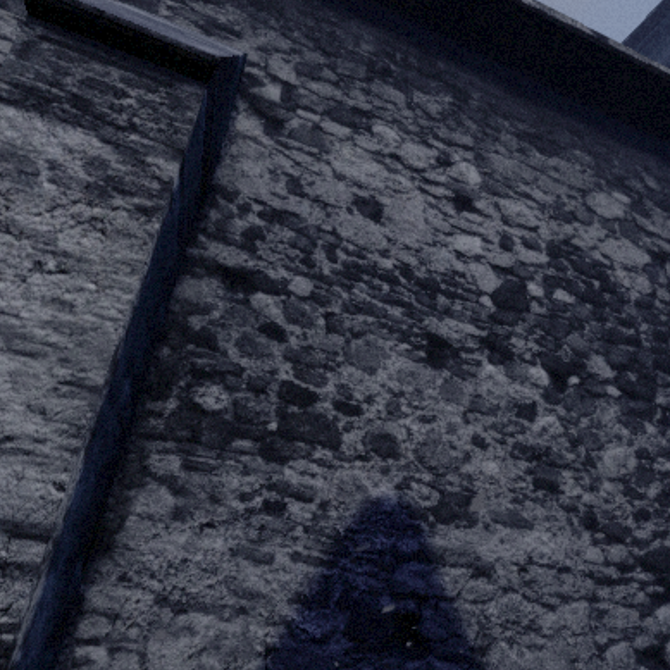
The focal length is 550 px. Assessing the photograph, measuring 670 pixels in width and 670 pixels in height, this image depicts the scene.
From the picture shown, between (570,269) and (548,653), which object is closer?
(548,653)

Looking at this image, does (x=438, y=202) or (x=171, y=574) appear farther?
(x=438, y=202)

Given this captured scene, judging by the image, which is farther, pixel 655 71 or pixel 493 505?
pixel 655 71

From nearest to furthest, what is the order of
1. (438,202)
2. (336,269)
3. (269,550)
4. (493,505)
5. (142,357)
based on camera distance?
(142,357) → (269,550) → (493,505) → (336,269) → (438,202)

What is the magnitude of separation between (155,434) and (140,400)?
0.62ft

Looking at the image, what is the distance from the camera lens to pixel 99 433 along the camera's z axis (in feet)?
6.44

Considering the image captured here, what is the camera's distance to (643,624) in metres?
3.06

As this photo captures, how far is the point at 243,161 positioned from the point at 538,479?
2.62 m

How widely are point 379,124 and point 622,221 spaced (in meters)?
2.05

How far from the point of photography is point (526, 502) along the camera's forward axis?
3.15 metres

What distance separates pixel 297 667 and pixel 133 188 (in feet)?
7.24

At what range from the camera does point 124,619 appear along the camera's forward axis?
2447mm

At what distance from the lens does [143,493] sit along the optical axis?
266cm

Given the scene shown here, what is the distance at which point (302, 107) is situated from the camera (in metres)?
3.72

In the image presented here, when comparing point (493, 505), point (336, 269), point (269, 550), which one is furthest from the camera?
point (336, 269)

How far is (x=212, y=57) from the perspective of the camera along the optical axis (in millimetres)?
2329

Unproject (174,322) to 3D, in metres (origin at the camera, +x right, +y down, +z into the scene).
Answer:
(-0.81, -0.05, 3.00)

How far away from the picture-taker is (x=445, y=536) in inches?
116

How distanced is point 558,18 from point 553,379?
262cm

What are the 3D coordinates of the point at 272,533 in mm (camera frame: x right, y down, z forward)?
(-304, 1002, 2732)

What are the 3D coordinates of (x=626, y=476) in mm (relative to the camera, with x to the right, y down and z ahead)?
(1945, 943, 3408)

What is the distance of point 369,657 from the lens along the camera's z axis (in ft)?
8.61

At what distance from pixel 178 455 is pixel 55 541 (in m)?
1.05
